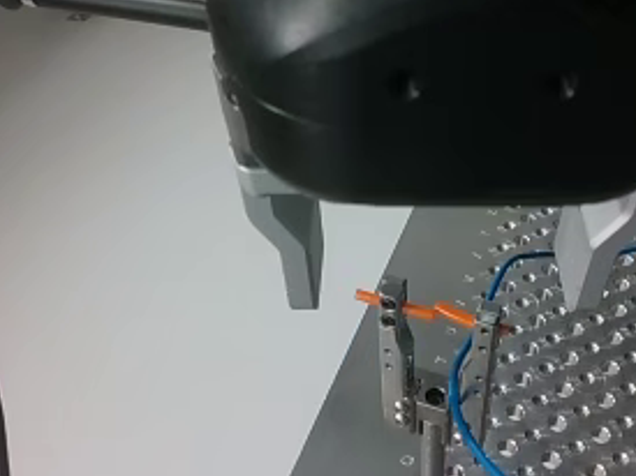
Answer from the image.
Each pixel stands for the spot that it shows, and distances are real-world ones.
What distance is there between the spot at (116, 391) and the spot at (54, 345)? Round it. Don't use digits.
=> Seventeen centimetres
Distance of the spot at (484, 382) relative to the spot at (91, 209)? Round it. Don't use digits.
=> One hundred thirty-eight centimetres
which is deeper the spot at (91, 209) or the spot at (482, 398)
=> The spot at (91, 209)
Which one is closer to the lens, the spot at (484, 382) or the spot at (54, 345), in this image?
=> The spot at (484, 382)
